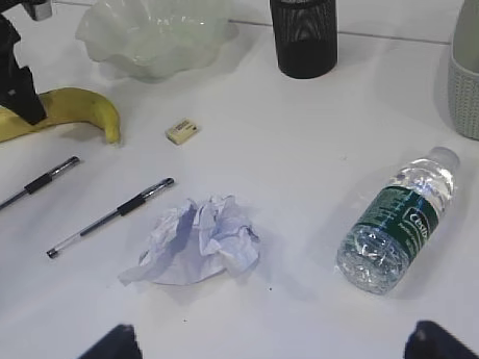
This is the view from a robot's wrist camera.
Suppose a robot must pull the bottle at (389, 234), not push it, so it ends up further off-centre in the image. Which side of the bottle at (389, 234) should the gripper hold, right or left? Right.
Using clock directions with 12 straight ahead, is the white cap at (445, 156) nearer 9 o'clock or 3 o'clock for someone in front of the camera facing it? 9 o'clock.
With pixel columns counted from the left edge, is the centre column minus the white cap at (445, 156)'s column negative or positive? Negative.
